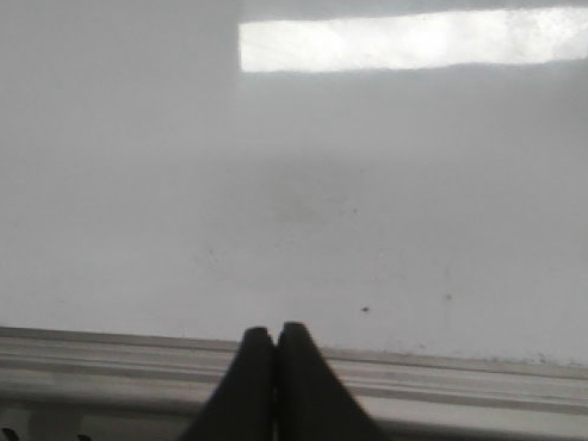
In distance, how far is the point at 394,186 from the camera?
212 mm

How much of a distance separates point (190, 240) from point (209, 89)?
0.06 m

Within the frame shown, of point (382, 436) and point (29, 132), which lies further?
point (29, 132)

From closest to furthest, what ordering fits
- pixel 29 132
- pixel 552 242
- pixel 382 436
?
pixel 382 436 → pixel 552 242 → pixel 29 132

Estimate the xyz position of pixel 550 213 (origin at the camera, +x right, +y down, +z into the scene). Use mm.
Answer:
(89, -2, 207)

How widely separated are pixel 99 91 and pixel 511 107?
0.509 ft

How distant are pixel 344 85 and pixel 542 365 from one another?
0.12 meters

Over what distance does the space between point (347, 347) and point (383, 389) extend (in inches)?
0.71

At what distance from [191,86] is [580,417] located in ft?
0.58

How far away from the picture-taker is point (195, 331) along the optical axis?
21.1 cm

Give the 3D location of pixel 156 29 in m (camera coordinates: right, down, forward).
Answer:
(-0.054, -0.075, 0.227)

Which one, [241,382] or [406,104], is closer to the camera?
[241,382]

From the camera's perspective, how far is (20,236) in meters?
0.22

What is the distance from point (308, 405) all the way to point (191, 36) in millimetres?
178

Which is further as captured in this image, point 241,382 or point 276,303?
point 276,303

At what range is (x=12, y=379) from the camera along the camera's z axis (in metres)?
0.21

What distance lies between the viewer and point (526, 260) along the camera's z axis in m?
0.20

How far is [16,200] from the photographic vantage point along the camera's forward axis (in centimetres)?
22.3

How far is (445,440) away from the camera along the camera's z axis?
0.20 m

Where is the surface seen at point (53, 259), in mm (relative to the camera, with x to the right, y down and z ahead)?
(-91, 15, 219)

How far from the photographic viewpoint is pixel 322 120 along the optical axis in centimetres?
21.8

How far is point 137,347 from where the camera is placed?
212mm

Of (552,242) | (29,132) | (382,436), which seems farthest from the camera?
(29,132)
